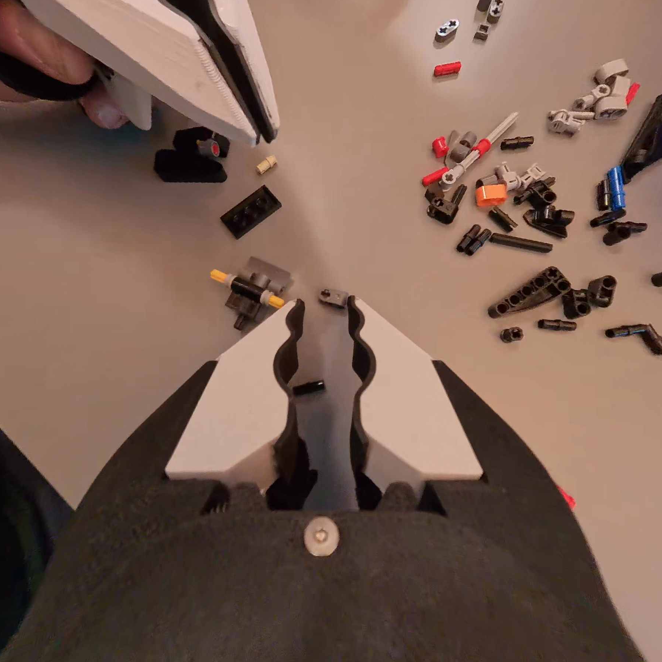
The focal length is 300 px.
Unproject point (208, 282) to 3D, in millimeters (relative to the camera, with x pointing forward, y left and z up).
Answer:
(164, 68, 27)

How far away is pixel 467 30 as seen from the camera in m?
0.188

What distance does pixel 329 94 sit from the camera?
18.3 cm

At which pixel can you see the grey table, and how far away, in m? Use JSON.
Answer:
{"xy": [85, 243], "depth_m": 0.168}

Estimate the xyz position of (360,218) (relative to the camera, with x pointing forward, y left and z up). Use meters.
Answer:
(0.169, -0.016, 0.064)

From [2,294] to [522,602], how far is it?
0.251 m

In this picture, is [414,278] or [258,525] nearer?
[258,525]

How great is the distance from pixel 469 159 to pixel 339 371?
137mm

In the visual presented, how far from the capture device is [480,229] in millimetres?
162

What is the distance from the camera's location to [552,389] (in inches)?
5.99

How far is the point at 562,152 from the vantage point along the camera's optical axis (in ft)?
0.570

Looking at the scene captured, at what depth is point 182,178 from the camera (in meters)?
0.172

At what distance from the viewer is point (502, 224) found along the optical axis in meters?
0.164

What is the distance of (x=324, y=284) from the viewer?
163 millimetres

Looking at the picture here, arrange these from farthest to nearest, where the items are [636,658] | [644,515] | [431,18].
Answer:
[431,18], [644,515], [636,658]

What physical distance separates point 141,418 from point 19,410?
0.065 m

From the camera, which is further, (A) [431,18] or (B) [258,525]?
(A) [431,18]

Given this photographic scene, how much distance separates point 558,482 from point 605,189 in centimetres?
15.6
